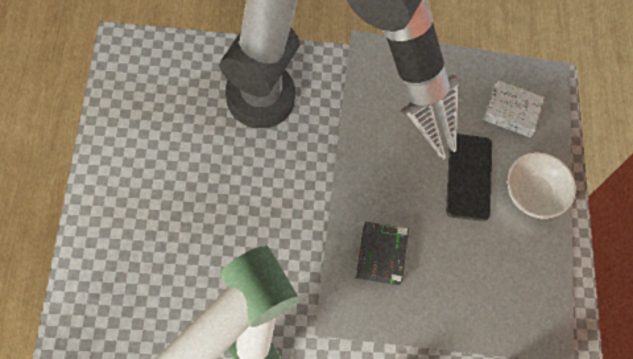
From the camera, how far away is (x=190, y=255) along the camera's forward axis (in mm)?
1221

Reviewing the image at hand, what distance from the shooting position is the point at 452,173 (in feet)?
4.221

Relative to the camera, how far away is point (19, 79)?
87.59 inches

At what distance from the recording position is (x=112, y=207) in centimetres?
124.3

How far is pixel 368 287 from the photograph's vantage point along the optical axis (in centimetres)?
121.3

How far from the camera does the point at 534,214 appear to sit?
1236 mm

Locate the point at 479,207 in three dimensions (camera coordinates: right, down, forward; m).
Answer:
(0.267, 0.047, 1.266)

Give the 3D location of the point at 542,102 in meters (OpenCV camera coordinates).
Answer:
(0.393, -0.134, 1.329)

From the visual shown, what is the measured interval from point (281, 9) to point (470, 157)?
0.453 m

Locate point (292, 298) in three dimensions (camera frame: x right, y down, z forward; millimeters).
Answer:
(-22, 109, 719)

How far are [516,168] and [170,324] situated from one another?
0.603 meters

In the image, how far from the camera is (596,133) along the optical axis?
2269 millimetres

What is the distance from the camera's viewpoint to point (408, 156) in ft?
4.275

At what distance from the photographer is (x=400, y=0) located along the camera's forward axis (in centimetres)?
91.5
